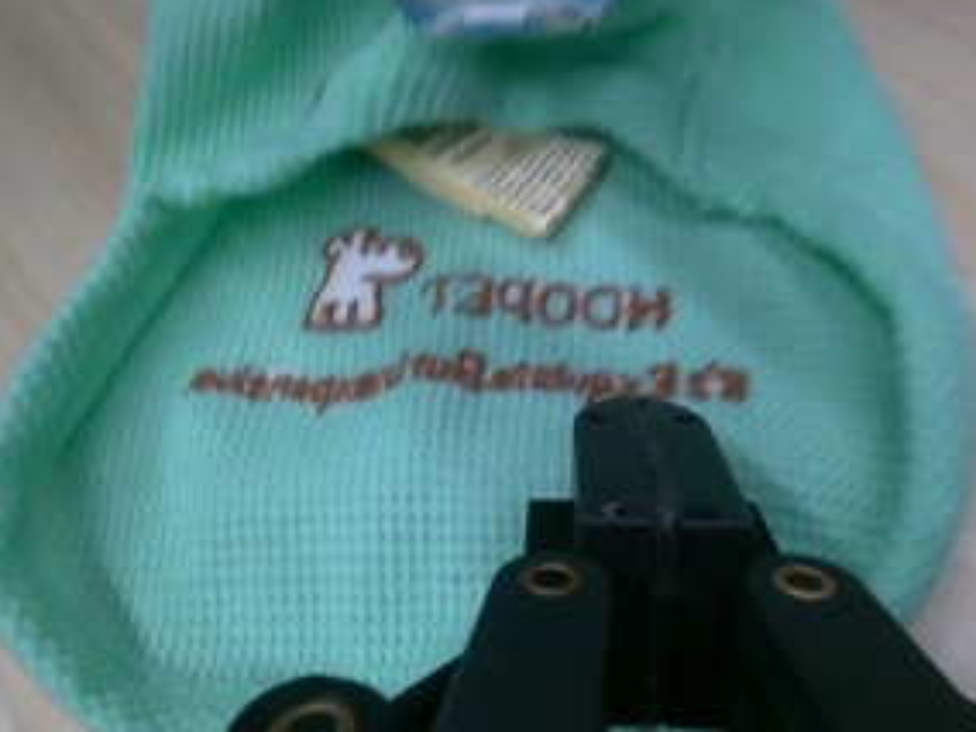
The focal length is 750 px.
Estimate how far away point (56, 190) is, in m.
0.17
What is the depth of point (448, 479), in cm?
9.8
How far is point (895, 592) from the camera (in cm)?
9.5
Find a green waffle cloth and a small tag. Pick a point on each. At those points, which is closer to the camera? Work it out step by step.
Green waffle cloth: at (321, 359), depth: about 11.5 cm
Small tag: at (513, 176), depth: about 14.1 cm
Compare the depths: 11.5 < 14.1
Closer: green waffle cloth
